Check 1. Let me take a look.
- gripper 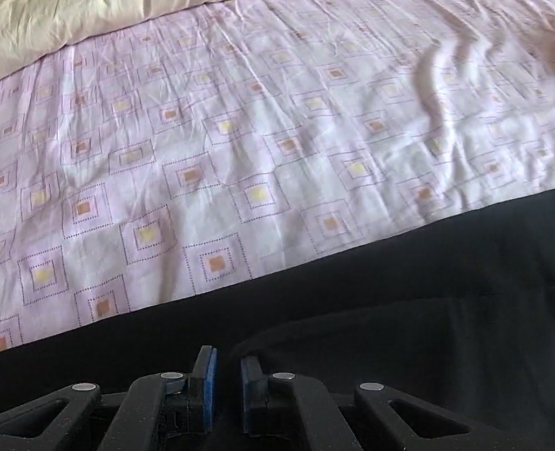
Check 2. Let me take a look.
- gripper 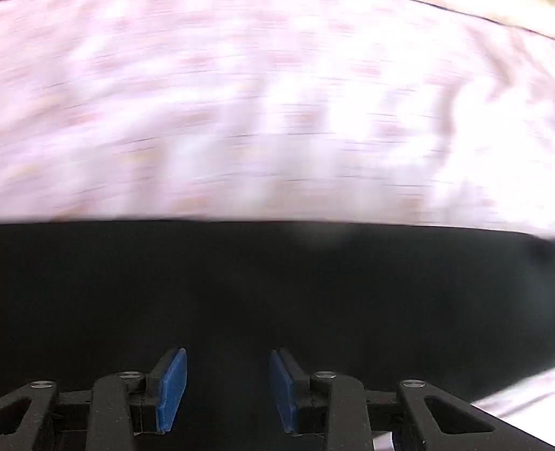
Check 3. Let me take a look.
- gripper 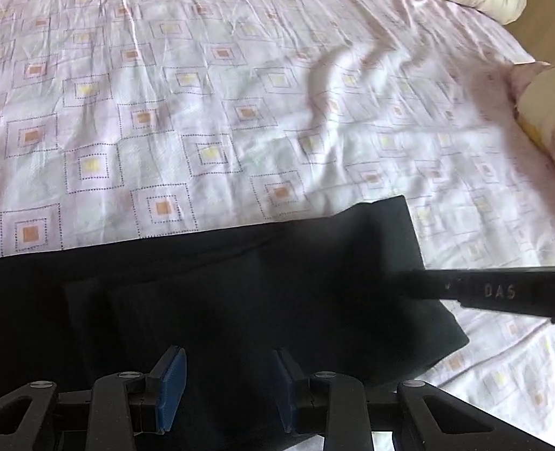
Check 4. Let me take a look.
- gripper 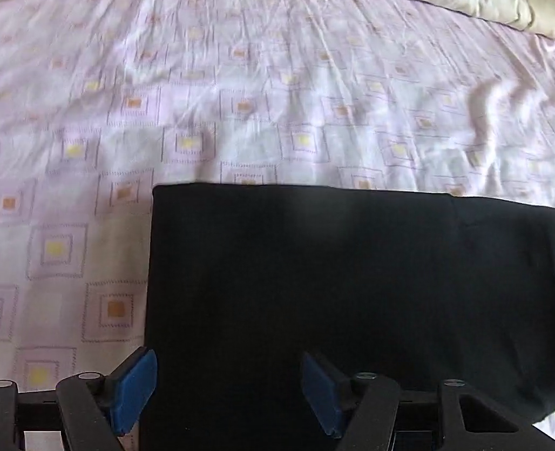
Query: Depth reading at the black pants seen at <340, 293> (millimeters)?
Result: approximately 242 millimeters
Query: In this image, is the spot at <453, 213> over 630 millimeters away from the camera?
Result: no
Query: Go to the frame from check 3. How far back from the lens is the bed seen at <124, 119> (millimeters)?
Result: approximately 287 millimeters
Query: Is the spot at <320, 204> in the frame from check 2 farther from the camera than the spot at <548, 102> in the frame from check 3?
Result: no
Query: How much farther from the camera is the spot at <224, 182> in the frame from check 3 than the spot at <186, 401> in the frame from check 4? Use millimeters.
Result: 97 millimeters
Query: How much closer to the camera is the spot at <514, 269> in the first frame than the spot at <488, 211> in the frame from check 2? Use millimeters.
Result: 61 millimeters
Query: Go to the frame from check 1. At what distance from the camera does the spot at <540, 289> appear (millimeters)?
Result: approximately 270 millimeters
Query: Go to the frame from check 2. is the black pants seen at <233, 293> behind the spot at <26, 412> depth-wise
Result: yes
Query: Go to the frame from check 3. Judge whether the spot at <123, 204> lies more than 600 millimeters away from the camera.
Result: no
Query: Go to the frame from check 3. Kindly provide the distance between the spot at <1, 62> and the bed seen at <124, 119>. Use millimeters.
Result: approximately 146 millimeters
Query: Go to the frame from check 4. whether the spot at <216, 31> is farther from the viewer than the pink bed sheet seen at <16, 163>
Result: yes
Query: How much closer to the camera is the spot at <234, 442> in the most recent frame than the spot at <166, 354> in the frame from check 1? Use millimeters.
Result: 46 millimeters
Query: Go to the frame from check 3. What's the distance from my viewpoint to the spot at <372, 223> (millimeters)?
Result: approximately 288 millimeters
